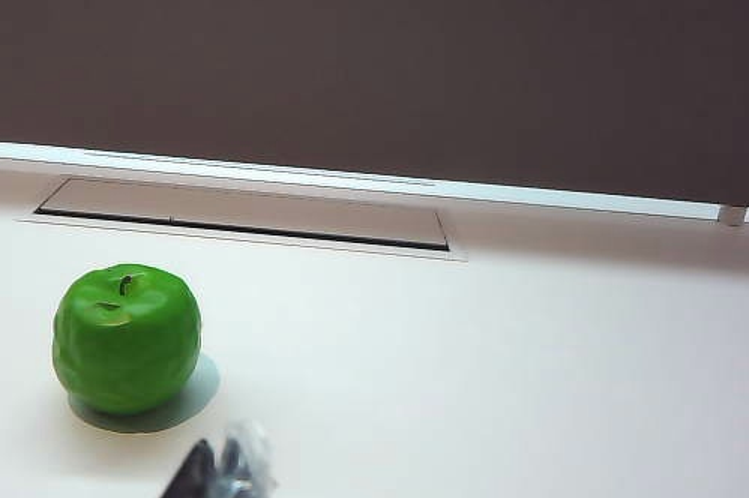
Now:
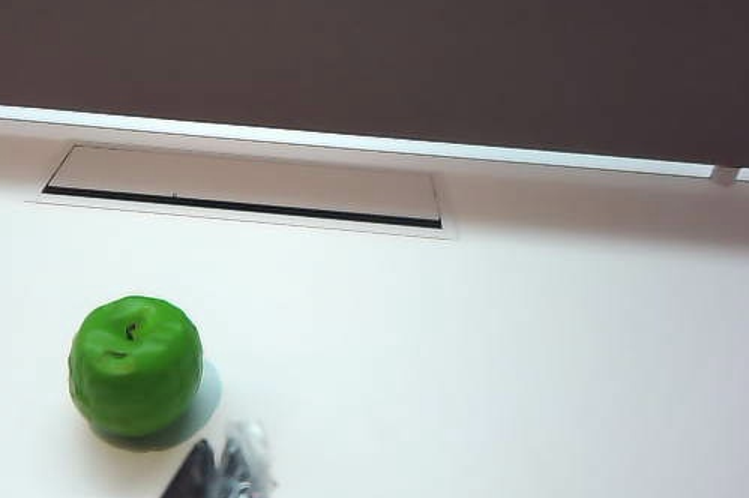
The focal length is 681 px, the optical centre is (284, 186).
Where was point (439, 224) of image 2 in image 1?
[447, 248]
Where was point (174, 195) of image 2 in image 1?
[171, 218]
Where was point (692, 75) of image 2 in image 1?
[690, 108]
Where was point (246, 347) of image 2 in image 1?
[248, 343]
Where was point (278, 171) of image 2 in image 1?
[279, 203]
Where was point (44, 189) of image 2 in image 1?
[35, 211]
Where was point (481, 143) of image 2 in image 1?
[484, 181]
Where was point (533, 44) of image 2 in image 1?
[531, 76]
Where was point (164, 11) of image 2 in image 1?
[168, 43]
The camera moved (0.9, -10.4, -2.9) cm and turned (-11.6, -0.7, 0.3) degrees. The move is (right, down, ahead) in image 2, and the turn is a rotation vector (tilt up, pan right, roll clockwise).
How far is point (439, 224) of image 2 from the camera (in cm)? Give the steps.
In image 1: (447, 248)
Lens distortion: small
Corrected for the turn = (447, 248) rotated by (11.6, 0.7, -0.3) degrees = (456, 109)
Parallax in y = 109 - 224 = -115 px
Pixels from centre = 109 - 186 = -77 px
Depth = (focal length × move down - pixels from centre × move ahead) / parallax = (681 × (-10.4) - (-77) × (-2.9)) / (-115) = (-7082.4 - 223.3) / (-115) = -7305.7 / (-115) = 63.5 cm
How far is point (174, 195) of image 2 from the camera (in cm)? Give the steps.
In image 1: (171, 218)
Lens distortion: small
Corrected for the turn = (171, 218) rotated by (11.6, 0.7, -0.3) degrees = (178, 80)
Parallax in y = 80 - 195 = -115 px
Pixels from centre = 80 - 186 = -106 px
Depth = (focal length × move down - pixels from centre × move ahead) / parallax = (681 × (-10.4) - (-106) × (-2.9)) / (-115) = (-7082.4 - 307.4) / (-115) = -7389.8 / (-115) = 64.3 cm
